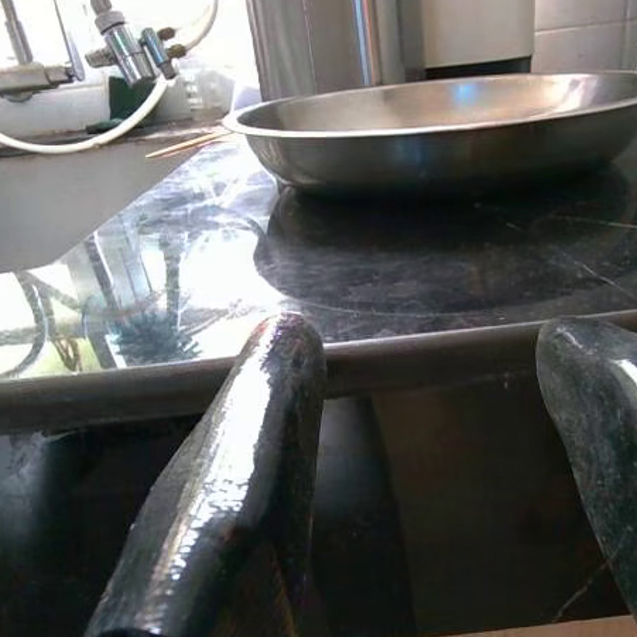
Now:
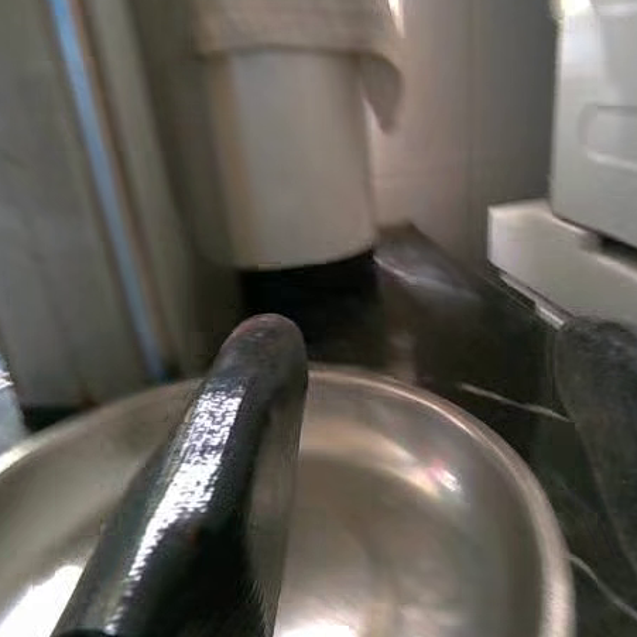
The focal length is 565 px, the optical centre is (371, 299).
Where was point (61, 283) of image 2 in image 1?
[315, 24]
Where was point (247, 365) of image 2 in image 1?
on the gripper
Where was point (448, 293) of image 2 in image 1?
hidden
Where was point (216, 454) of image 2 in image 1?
on the gripper
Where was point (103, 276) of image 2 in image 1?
[345, 18]
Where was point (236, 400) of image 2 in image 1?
on the gripper
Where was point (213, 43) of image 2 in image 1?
out of view
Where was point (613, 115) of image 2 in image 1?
out of view
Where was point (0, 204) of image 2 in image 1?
out of view
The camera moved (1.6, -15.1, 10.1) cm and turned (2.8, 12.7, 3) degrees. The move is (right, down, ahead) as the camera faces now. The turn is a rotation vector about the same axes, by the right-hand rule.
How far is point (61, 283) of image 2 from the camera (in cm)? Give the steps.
In image 1: (315, 24)
Lens distortion: small
Corrected for the turn = (315, 24) rotated by (-2.8, -12.7, -3) degrees = (172, 51)
Shift in y = 51 - 283 = -232 px
Pixels from centre = 51 - 299 = -248 px
Depth = (focal length * move down - pixels from centre * move ahead) / shift = (565 * (-15.1) - (-248) * 10.1) / (-232) = (-8531.5 - (-2504.8)) / (-232) = -6026.7 / (-232) = 26.0 cm
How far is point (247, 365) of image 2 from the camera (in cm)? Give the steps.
In image 1: it moves with the camera, so can't triangulate
Depth: about 7.7 cm
